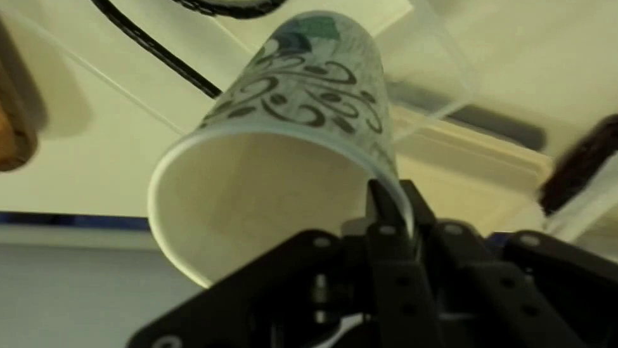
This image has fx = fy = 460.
(1) What is the depth value of point (78, 314)?
Solution: 65.2cm
(2) Report the depth value at point (38, 70).
Solution: 45.2cm
(3) Where along the depth axis is point (64, 227), counting from the camera?
Solution: 68.3cm
